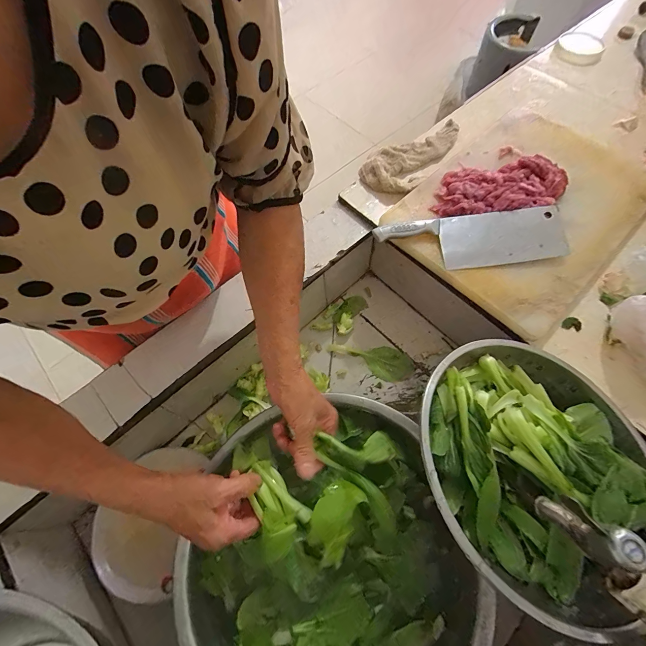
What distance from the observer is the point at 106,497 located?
0.28 m

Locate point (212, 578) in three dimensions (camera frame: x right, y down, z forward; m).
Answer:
(-0.140, 0.322, 0.395)

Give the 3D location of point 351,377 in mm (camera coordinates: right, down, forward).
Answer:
(53, 102, 589)

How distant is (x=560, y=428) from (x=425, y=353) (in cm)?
25.4

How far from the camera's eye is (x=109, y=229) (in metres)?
0.19

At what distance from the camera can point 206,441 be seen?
1.791 ft

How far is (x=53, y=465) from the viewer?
0.900 ft

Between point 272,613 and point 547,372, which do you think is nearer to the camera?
point 272,613

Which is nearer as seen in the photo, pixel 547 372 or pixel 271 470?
pixel 271 470

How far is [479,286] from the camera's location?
470 millimetres

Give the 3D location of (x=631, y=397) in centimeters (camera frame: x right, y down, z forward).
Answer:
(41.2, 10.0, 41.9)

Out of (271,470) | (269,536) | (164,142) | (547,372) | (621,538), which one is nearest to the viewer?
(164,142)

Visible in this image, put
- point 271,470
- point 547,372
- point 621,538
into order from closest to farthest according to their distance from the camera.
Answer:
point 621,538 < point 271,470 < point 547,372

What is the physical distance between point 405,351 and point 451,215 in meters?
0.25

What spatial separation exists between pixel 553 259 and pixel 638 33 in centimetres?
78.4

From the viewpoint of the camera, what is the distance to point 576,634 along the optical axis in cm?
27.0

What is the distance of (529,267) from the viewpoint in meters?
0.48

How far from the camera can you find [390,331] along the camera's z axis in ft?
2.02

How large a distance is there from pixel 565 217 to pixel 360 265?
347 millimetres

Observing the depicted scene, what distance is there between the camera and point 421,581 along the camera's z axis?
1.305 feet

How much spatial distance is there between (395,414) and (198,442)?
34.2 centimetres

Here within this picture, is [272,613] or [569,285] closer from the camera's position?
[272,613]

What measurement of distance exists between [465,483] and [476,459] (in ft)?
0.10
